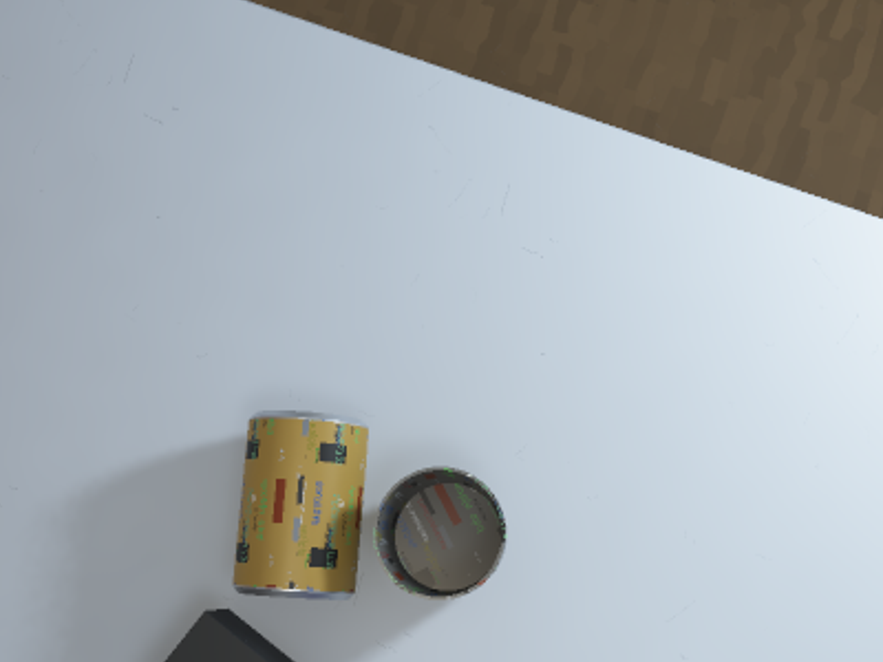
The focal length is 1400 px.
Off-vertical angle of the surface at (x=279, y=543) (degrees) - 82°
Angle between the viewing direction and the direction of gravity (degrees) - 11°
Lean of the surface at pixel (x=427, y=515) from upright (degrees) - 90°
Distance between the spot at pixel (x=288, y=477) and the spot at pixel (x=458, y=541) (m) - 0.12 m
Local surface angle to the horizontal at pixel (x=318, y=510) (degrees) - 26°
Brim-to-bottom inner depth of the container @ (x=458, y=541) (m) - 0.07 m
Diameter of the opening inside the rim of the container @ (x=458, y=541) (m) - 0.07 m
